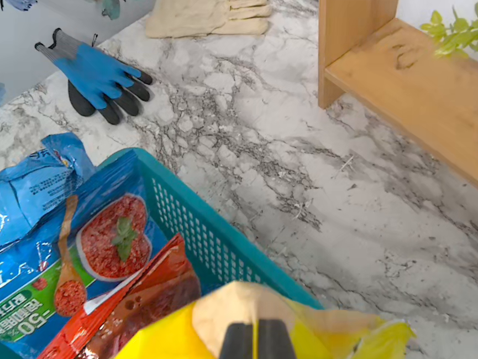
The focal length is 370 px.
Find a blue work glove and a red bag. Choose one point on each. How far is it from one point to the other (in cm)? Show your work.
Blue work glove: at (108, 83), depth ~ 61.8 cm
Red bag: at (94, 336), depth ~ 20.7 cm
Gap in the image plane ~ 23.5 cm
Depth gap = 61.8 - 20.7 = 41.1 cm
Total distance = sqrt(gap in the image plane**2 + depth gap**2) = sqrt(23.5**2 + 41.1**2) = 47.3 cm
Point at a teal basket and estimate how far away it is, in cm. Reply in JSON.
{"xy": [226, 258], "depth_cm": 36.8}
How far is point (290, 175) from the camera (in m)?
0.50
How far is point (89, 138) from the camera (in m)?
0.58
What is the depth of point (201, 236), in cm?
38.9
